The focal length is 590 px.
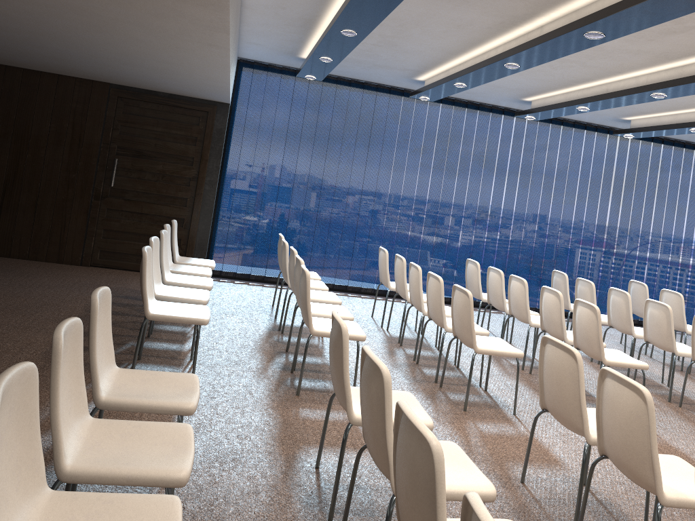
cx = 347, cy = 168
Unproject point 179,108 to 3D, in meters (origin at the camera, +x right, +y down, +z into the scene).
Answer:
(-2.30, -0.82, 8.13)

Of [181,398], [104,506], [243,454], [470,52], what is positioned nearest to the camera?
[104,506]

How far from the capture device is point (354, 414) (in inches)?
112

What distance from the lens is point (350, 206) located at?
8.79 metres

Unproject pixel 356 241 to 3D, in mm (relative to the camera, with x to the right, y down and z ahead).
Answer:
(136, 1074, 8809)

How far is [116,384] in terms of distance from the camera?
111 inches

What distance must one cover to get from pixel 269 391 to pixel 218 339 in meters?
1.27

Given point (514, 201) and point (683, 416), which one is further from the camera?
point (514, 201)

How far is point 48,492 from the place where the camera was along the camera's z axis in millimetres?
1824

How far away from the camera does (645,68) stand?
5909mm

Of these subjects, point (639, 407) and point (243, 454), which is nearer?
point (639, 407)

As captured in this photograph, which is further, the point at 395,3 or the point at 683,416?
the point at 683,416

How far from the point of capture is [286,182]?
862cm

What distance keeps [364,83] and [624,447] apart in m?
6.77

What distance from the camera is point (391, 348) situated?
19.8ft

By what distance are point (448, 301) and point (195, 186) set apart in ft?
13.8

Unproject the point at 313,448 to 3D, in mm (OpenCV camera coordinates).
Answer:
(-197, 1643, 3488)

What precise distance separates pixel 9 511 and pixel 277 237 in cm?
696

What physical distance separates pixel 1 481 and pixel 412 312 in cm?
683

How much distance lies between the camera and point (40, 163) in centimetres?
776

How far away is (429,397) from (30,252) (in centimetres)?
570

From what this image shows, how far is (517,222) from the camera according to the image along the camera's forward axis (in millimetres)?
9317

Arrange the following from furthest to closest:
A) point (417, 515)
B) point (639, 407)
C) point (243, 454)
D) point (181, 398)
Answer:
point (243, 454)
point (181, 398)
point (639, 407)
point (417, 515)
